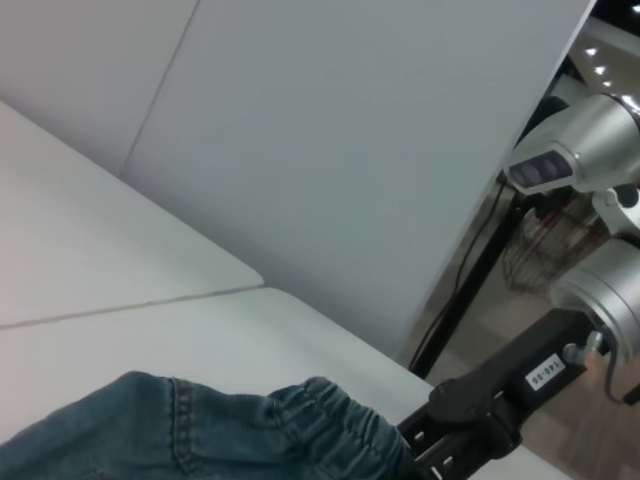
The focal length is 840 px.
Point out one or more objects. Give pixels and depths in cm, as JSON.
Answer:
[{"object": "white wall panel", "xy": [365, 91], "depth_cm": 85.0}, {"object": "waistband", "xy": [324, 433], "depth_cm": 47.4}]

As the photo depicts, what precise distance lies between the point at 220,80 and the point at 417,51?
0.221 metres

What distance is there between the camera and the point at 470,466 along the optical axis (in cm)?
48.8

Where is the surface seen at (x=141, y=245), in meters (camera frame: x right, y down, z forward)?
(-0.166, 0.005, 0.778)

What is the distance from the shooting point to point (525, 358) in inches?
19.79

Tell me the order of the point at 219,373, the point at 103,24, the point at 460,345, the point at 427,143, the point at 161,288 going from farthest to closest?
the point at 460,345 > the point at 103,24 > the point at 427,143 > the point at 161,288 > the point at 219,373

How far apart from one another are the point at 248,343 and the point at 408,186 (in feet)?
0.839

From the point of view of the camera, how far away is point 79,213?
777mm

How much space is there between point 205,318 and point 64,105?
1.398 ft

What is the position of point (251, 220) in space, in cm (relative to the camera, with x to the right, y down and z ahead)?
(-7.4, -2.1, 90.3)

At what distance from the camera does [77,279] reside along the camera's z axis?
2.090ft

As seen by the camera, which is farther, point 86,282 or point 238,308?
point 238,308

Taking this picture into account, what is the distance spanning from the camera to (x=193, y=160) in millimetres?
927

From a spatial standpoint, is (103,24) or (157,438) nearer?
(157,438)

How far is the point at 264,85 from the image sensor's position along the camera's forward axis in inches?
35.04

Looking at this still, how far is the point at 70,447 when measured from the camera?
1.310ft

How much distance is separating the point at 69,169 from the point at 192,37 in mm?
196

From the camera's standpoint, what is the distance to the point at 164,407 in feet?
1.466
